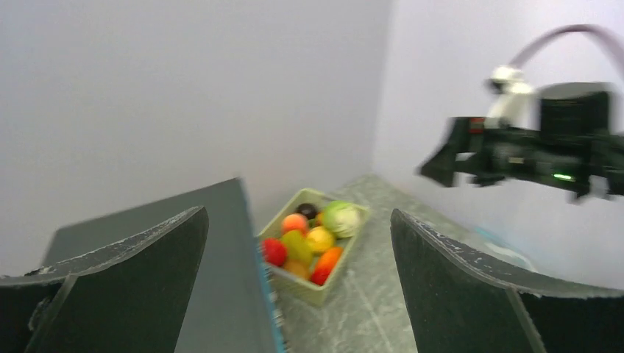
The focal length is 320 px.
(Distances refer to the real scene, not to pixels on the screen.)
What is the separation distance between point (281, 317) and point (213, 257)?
0.352 m

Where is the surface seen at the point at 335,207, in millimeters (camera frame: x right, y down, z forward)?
(58, 69, 769)

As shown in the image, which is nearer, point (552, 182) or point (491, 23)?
point (552, 182)

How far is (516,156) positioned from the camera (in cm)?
40.2

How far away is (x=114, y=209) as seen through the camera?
0.619 meters

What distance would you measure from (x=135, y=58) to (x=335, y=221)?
1.699 feet

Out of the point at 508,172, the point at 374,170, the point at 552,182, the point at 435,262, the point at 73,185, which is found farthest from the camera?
the point at 374,170

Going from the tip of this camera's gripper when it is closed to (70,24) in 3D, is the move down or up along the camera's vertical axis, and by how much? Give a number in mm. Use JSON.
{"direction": "up", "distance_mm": 242}

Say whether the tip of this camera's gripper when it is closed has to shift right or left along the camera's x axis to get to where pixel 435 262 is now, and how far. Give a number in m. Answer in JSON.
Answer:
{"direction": "right", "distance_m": 0.043}

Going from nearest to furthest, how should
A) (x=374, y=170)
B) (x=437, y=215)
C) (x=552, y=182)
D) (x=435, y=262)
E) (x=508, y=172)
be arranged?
(x=435, y=262)
(x=552, y=182)
(x=508, y=172)
(x=437, y=215)
(x=374, y=170)

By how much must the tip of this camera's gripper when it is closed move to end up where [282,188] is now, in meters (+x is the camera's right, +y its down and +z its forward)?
(-0.076, 0.011, 0.758)

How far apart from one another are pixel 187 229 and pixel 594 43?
30.46 inches

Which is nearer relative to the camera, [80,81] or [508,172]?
[508,172]

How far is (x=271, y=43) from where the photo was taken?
678 millimetres

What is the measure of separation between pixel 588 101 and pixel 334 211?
51.9cm

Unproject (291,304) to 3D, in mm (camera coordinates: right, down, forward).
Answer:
(-44, 283, 711)

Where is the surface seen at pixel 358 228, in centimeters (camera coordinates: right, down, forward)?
(11.6, 12.2, 77.9)

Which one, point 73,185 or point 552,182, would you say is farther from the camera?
point 73,185

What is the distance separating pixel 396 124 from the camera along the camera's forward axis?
3.252 ft

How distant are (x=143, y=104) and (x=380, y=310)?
63.8 cm

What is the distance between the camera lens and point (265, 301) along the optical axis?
351 millimetres

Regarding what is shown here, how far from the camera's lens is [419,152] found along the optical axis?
96.6 centimetres

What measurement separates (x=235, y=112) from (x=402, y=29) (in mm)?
518

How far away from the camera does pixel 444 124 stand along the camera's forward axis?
86.8 centimetres

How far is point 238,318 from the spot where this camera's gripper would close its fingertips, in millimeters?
242

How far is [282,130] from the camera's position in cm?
80.8

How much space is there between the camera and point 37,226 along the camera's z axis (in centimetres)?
54.4
